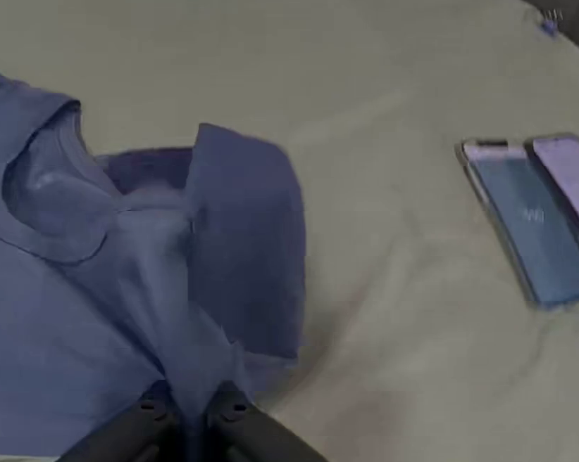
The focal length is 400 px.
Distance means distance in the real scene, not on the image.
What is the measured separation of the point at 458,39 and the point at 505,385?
0.38 m

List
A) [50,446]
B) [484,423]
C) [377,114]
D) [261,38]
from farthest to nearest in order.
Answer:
[261,38] → [377,114] → [484,423] → [50,446]

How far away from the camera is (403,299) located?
0.22m

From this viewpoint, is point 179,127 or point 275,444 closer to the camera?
point 275,444

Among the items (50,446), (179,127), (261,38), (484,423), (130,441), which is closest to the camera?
(130,441)

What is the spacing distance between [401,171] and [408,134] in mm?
44

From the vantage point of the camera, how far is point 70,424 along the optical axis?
14.8 centimetres

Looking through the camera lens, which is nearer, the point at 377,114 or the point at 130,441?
the point at 130,441

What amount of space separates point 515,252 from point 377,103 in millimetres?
159

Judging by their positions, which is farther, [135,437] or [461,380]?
[461,380]

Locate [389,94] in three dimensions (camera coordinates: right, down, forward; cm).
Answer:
(8.9, -11.4, 32.8)

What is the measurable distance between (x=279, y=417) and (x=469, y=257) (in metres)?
0.15

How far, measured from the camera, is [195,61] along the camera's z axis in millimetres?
335

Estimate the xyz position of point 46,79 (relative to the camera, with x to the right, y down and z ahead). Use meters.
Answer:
(-0.219, -0.142, 0.303)

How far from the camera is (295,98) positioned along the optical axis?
311 mm

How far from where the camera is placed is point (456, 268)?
9.16 inches

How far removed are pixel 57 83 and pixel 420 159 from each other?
314mm

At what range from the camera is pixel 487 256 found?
0.24 meters

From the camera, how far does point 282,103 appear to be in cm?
30.6

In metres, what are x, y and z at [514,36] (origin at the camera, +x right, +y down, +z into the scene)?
(0.299, -0.235, 0.427)

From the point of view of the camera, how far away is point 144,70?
1.054ft

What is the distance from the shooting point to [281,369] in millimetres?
180

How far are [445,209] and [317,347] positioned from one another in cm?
13.2
